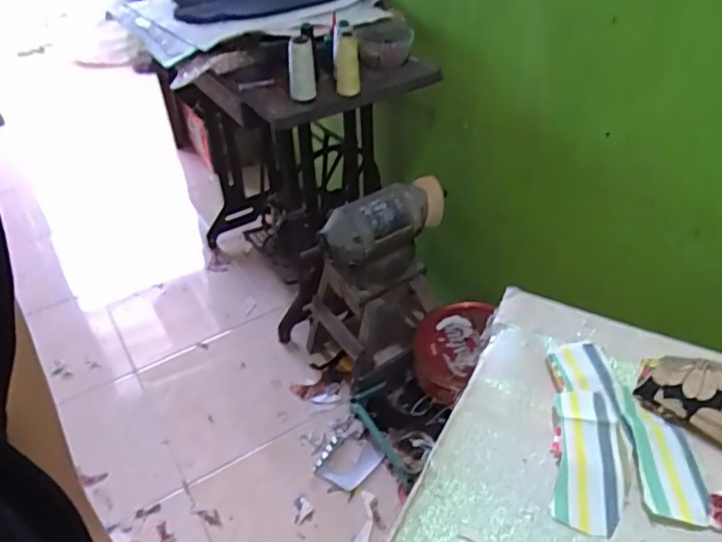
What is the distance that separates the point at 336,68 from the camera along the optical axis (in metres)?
1.128

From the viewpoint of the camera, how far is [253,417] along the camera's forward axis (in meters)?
1.500

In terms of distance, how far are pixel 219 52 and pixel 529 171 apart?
2.186 feet

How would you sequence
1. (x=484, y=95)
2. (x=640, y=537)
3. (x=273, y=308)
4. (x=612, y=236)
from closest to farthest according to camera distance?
1. (x=640, y=537)
2. (x=484, y=95)
3. (x=612, y=236)
4. (x=273, y=308)

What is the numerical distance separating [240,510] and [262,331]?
1.761 feet

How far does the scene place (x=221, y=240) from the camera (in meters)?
2.025

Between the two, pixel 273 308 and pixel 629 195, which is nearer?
pixel 629 195

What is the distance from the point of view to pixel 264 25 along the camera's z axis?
1198 millimetres

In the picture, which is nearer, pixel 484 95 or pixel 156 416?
pixel 484 95

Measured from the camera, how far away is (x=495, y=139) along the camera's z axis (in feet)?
3.955

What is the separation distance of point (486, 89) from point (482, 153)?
0.596 ft

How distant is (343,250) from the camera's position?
49.30 inches

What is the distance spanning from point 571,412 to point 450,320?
0.886 m

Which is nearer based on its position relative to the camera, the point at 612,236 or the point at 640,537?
the point at 640,537

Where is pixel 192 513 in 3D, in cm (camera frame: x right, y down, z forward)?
(-36.5, 52.3, 130.3)

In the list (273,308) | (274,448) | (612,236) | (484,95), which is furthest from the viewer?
(273,308)

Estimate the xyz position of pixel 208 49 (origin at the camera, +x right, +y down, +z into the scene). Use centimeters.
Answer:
(-30.2, -43.7, 119.0)

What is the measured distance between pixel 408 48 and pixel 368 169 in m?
0.411

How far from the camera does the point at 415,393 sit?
4.664 feet

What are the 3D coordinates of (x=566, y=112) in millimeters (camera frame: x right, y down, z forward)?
(377, -291, 1105)

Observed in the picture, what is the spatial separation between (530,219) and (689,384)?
859mm

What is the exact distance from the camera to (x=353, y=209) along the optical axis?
1263mm

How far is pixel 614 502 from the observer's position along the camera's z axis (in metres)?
0.506
